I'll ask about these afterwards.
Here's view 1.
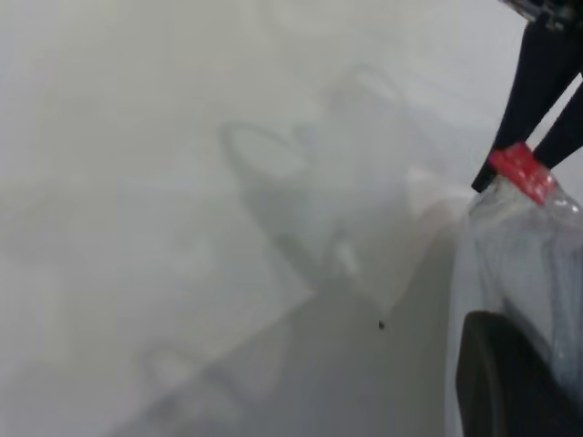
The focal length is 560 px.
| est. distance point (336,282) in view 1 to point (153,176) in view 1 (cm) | 11 |
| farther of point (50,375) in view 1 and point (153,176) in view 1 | point (153,176) in view 1 |
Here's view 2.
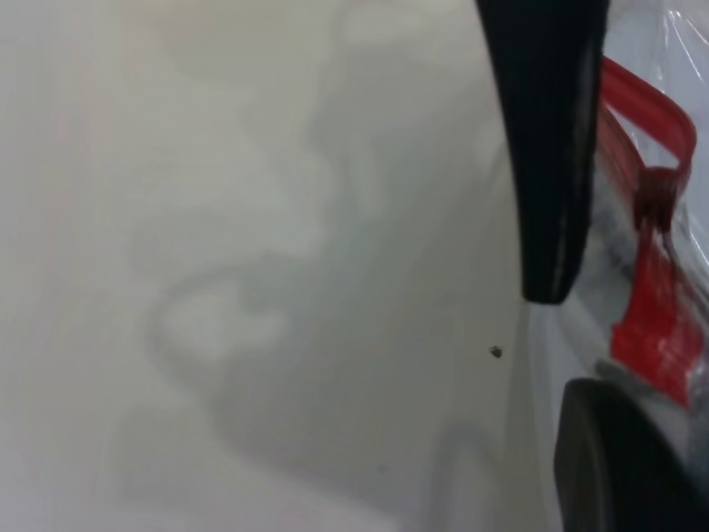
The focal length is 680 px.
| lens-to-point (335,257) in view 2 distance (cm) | 27 |
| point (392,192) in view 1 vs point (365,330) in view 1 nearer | point (365,330) in view 1 |
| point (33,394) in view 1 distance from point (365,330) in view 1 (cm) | 16 |
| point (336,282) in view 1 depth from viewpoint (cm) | 31 |
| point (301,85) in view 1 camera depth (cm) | 40 |
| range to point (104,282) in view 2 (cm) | 26 |
